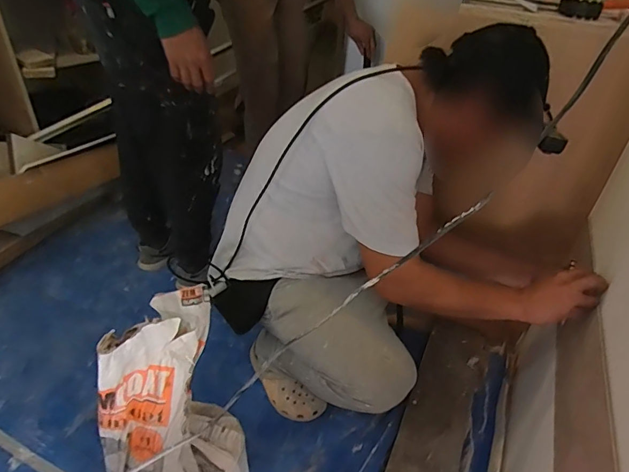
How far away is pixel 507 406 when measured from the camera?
1.05 metres

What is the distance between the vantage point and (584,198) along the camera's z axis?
93.8 cm

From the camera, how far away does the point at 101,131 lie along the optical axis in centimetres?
174.5

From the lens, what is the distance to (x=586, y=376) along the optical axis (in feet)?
2.07

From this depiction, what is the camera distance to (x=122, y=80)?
39.65 inches

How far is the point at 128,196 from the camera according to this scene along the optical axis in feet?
4.53

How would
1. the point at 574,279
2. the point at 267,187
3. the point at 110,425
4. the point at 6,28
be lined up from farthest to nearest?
the point at 6,28
the point at 267,187
the point at 574,279
the point at 110,425

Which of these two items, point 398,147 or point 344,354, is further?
point 344,354

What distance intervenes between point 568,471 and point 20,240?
1599 millimetres

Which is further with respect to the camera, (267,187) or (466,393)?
(466,393)

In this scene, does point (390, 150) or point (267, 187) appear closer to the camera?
point (390, 150)

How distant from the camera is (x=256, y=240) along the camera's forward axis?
892 mm

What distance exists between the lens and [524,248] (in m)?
1.00

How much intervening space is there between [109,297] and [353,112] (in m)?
1.08

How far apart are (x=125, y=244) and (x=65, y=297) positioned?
1.217ft

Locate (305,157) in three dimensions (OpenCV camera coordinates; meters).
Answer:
(-0.015, -0.141, 0.771)

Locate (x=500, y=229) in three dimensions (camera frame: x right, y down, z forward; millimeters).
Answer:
(453, -15, 996)

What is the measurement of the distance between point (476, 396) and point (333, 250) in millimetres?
649

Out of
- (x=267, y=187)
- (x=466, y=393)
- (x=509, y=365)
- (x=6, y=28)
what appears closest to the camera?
(x=267, y=187)

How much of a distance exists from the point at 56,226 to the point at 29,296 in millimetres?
309

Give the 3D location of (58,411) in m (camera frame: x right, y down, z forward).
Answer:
(-0.629, 0.433, 1.026)

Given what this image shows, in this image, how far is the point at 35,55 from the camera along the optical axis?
157.5cm
